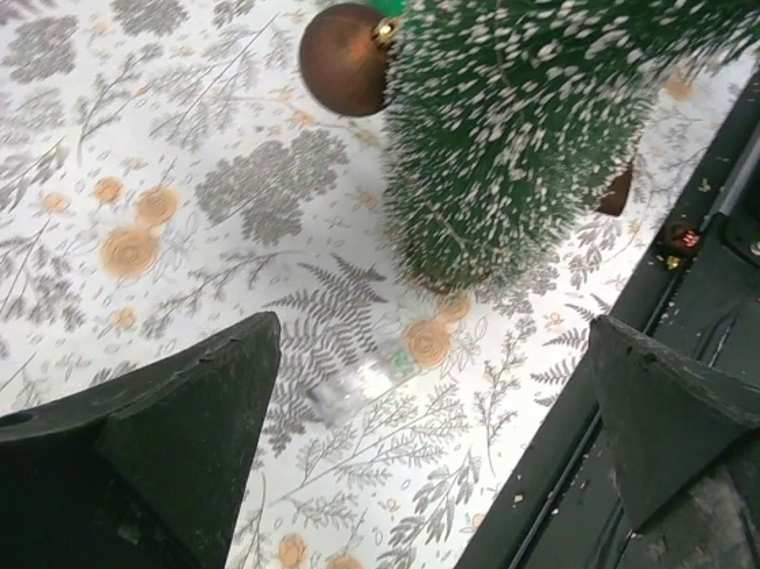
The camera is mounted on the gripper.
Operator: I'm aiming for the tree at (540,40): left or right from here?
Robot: right
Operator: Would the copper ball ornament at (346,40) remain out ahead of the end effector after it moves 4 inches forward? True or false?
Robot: true
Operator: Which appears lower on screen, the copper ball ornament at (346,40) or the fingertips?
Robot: the fingertips
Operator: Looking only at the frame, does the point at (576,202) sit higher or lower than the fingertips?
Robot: higher
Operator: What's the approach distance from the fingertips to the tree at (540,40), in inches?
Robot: 2.7 inches
